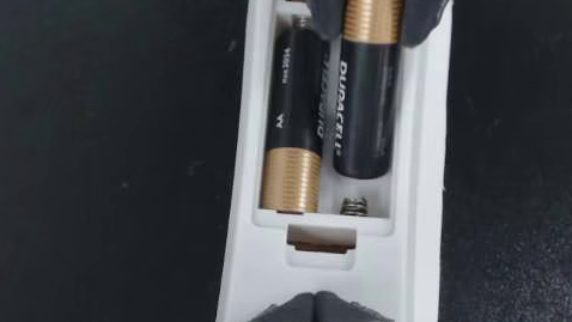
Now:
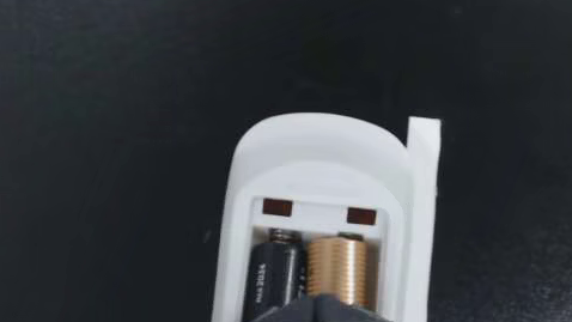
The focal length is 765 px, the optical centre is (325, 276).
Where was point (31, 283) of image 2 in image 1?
[64, 89]
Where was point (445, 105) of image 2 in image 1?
out of view
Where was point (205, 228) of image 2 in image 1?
[229, 34]
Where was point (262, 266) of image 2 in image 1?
[287, 48]
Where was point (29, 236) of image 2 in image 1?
[59, 46]
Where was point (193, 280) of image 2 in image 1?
[219, 83]
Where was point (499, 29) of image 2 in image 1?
out of view
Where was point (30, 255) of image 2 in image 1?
[61, 64]
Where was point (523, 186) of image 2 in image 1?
out of view
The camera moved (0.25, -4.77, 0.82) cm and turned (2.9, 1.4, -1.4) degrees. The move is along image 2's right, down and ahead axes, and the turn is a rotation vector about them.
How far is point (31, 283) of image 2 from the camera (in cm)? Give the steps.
Match in image 1: (64, 89)
Lens distortion: small
With the camera's turn undone = (64, 89) rotated by (-2.9, -1.4, 1.4) degrees = (50, 122)
Parallax in y = 122 - 283 = -161 px
Pixels from centre = 122 - 276 = -154 px
Depth = (focal length * move down - pixels from centre * move ahead) / parallax = (765 * (-4.77) - (-154) * 0.82) / (-161) = (-3649.05 - (-126.28)) / (-161) = -3522.77 / (-161) = 21.9 cm
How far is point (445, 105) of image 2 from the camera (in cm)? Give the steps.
Match in image 1: out of view, so can't triangulate
Depth by eye ~ 23.4 cm
